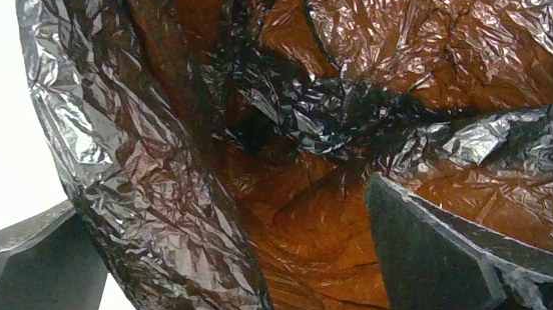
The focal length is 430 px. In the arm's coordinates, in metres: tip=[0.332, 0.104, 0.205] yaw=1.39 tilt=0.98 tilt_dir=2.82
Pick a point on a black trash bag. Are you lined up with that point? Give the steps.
Black trash bag: at (284, 45)
Where the gripper would land, going straight down: (194, 177)
Offset right in the picture ≈ 0.041 m
Offset up in the picture ≈ 0.077 m
Picture right, in the arm's axes = (cos(yaw), sin(yaw)) = (cos(1.39), sin(1.39)) = (0.180, 0.984)
Picture up, in the arm's axes = (-sin(yaw), cos(yaw)) = (-0.984, 0.180)
Move = offset right × picture right + offset up × picture up = 0.041 × (0.180, 0.984) + 0.077 × (-0.984, 0.180) = (-0.068, 0.054) m
Target = tip + move = (0.332, 0.104) + (-0.068, 0.054) = (0.264, 0.158) m
Distance to move = √((-0.068)² + 0.054²) = 0.087 m
Lined up (within 0.02 m)? 0.087 ≥ 0.02, so no
